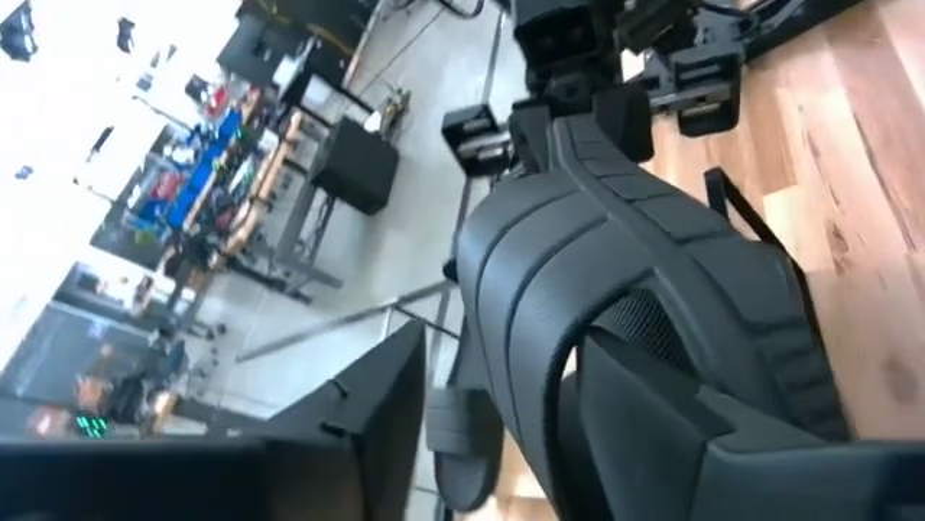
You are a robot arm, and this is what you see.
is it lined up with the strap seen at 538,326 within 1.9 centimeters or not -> yes
